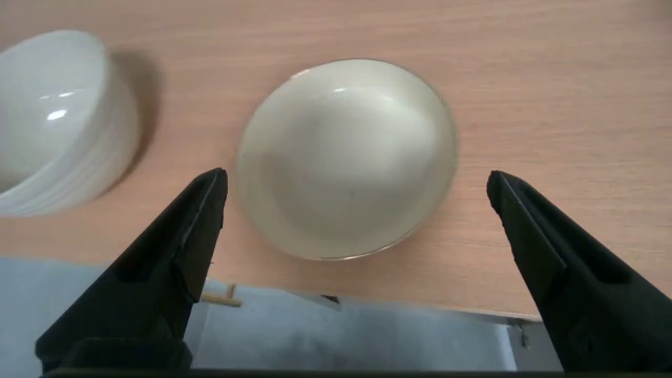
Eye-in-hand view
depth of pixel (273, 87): 12 inches
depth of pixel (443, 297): 8 inches
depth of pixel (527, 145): 9 inches
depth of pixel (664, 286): 7 inches
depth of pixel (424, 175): 9 inches
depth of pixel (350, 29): 12 inches
